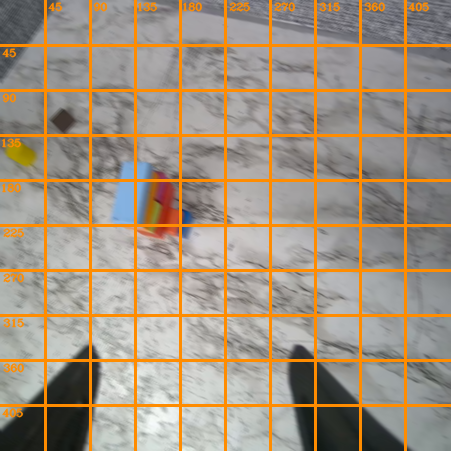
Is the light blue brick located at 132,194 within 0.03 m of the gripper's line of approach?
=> nope
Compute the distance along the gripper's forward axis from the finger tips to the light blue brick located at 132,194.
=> Roughly 0.166 m.
